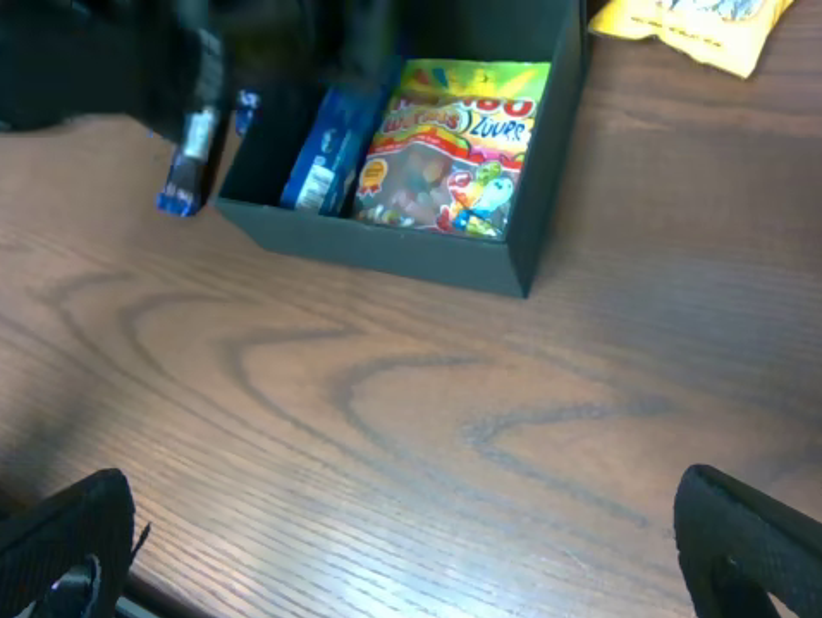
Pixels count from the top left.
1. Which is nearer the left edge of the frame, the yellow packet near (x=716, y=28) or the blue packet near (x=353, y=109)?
The blue packet
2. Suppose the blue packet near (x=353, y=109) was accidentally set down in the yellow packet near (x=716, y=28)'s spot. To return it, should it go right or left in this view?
Left
